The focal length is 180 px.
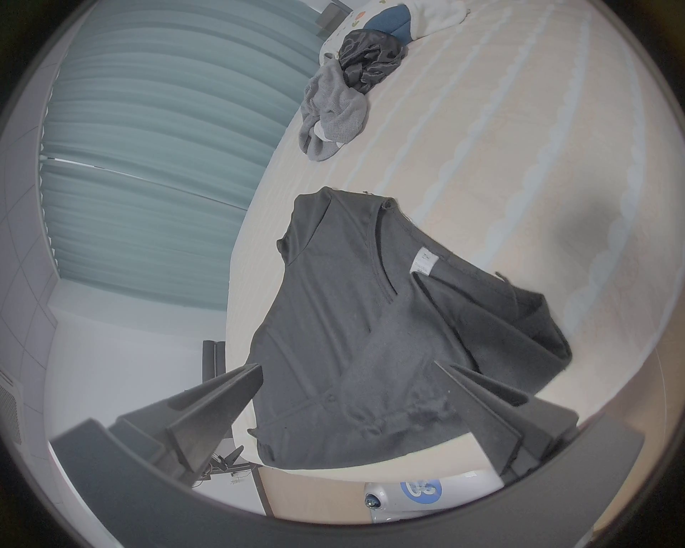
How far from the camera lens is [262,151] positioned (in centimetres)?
121.1

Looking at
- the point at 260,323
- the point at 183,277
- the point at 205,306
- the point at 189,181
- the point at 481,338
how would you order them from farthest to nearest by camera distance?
the point at 205,306 → the point at 183,277 → the point at 189,181 → the point at 260,323 → the point at 481,338

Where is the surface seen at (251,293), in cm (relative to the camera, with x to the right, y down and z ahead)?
(-33.2, 7.1, 63.7)

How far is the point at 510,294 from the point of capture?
9.9cm

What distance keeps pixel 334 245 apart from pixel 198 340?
262.4cm

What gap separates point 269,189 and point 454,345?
2.979 feet

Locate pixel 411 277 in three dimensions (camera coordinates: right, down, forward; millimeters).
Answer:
(64, 3, 163)

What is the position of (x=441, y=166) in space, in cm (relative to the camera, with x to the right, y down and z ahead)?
(10.3, -11.1, 15.9)

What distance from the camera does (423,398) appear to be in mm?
129

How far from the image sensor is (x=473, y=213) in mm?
132

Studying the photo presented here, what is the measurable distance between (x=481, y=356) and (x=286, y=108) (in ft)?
5.447

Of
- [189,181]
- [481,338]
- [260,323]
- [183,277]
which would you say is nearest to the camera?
[481,338]

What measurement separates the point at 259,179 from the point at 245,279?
3.460 ft

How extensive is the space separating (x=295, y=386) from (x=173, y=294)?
2.544m

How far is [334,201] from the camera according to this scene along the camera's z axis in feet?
0.948

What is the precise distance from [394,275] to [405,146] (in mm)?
167

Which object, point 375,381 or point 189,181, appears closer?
point 375,381

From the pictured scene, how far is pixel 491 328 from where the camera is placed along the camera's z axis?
0.105 metres

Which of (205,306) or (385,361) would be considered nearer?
(385,361)

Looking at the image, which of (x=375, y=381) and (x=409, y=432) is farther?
(x=375, y=381)

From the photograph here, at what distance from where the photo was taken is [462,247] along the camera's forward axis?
0.136 meters

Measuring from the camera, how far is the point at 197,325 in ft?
6.590

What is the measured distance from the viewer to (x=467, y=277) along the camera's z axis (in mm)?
127
